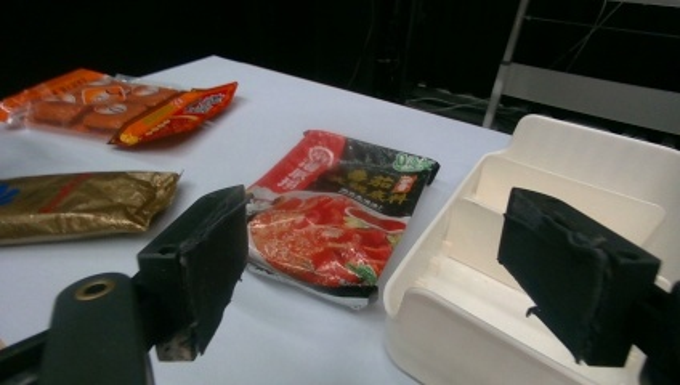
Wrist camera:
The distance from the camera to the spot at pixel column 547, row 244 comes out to 8cm.
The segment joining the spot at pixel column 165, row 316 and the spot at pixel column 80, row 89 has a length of 56cm.
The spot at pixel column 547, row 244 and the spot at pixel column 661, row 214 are 24cm apart.
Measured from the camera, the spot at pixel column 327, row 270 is 23cm away.
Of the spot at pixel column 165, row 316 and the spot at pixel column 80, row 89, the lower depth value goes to the spot at pixel column 165, row 316.
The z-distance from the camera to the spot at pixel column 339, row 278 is 23cm.
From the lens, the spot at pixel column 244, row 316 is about 24cm away.
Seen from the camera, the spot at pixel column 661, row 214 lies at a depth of 24cm.
